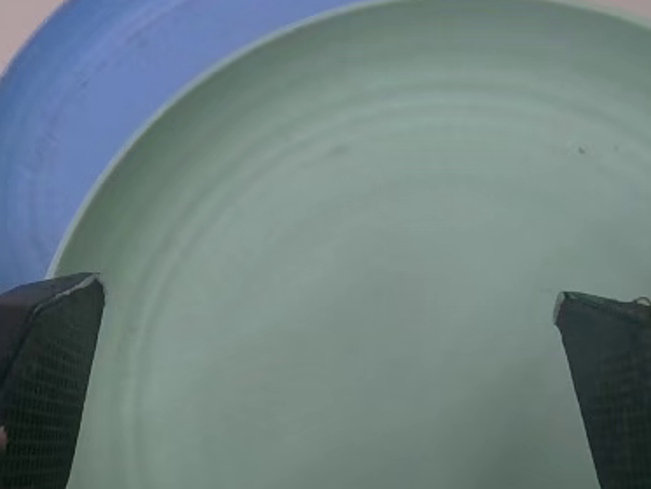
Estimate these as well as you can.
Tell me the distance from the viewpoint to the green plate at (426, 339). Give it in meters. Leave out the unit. 0.174
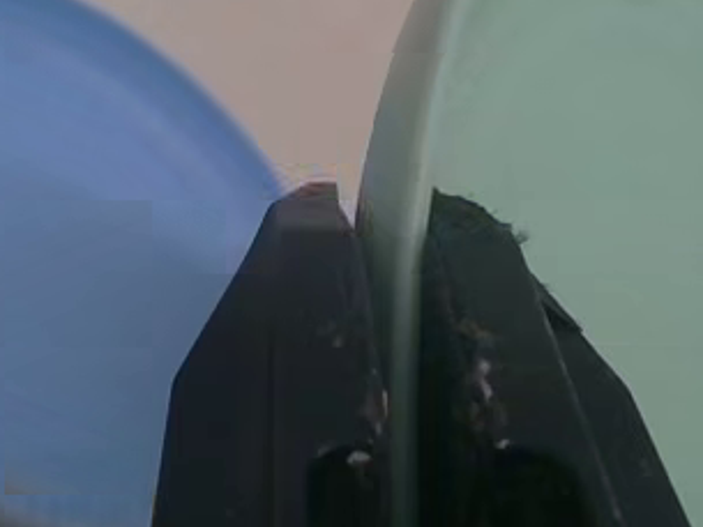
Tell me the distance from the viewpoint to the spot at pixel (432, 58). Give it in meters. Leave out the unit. 0.083
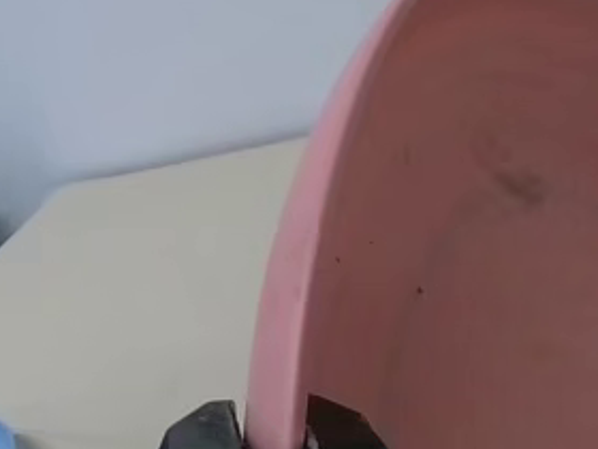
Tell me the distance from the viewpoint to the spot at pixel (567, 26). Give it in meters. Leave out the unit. 0.163
